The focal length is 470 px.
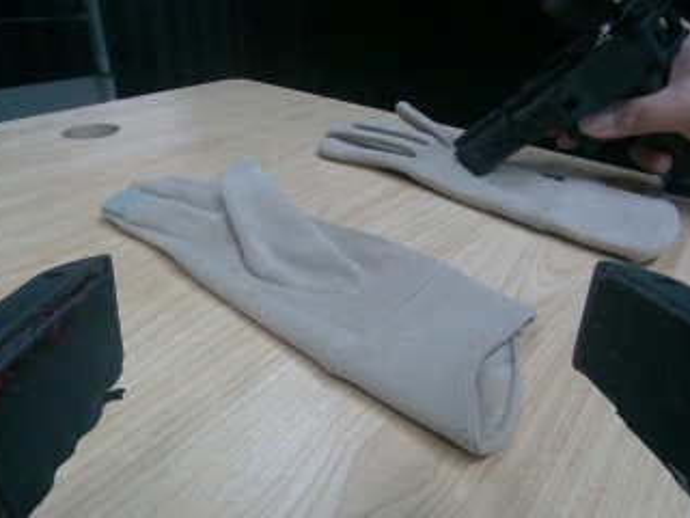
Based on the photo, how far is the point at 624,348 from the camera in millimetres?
85

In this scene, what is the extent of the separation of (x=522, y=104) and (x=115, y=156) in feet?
1.00

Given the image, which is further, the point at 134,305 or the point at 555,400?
the point at 134,305

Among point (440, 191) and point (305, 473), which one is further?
point (440, 191)

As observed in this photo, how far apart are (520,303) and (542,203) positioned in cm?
10.5

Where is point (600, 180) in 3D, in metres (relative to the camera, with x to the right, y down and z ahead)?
(0.187, -0.058, 0.362)

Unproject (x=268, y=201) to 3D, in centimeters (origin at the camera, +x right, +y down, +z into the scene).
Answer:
(-4.4, -3.3, 26.6)

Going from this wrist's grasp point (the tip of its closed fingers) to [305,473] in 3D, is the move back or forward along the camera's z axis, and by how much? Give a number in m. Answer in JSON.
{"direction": "forward", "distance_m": 0.030}

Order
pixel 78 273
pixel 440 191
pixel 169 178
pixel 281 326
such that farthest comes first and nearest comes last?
pixel 440 191
pixel 169 178
pixel 281 326
pixel 78 273

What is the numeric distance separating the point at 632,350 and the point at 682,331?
0.034 ft

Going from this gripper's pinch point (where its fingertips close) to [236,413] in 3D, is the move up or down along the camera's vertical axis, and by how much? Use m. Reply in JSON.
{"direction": "down", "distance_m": 0.046}

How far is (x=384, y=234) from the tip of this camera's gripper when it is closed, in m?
0.17

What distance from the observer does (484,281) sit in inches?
9.50

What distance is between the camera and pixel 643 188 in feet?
1.16

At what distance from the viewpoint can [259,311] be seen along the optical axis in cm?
20.8

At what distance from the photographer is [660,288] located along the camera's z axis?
0.271ft

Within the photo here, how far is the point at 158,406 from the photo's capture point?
6.28 inches

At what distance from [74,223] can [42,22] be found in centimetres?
135.6

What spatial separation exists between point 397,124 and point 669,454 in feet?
1.36

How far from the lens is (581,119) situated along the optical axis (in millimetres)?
300

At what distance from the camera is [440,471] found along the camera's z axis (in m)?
0.15

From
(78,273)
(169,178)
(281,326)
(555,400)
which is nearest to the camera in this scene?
(78,273)

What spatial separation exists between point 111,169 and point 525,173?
30.5cm

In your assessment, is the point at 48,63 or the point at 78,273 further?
the point at 48,63

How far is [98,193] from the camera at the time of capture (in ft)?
0.99

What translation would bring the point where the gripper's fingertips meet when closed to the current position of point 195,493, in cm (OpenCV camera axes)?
(-4.4, 6.2, 2.0)

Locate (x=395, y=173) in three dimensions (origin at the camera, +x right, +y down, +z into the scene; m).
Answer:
(0.037, -0.064, 0.357)
